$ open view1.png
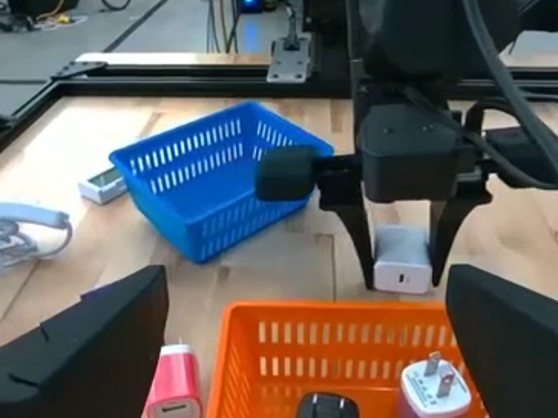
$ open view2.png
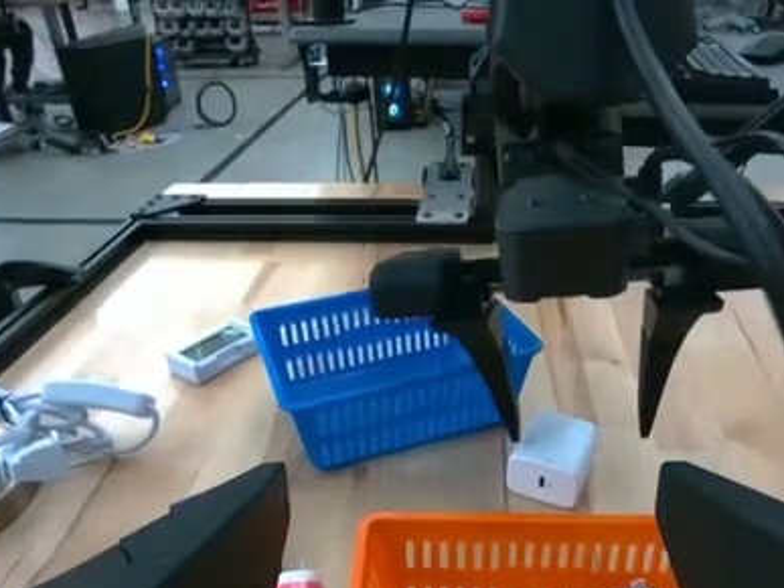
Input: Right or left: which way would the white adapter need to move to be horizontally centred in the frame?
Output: left
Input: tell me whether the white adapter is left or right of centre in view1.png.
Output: right
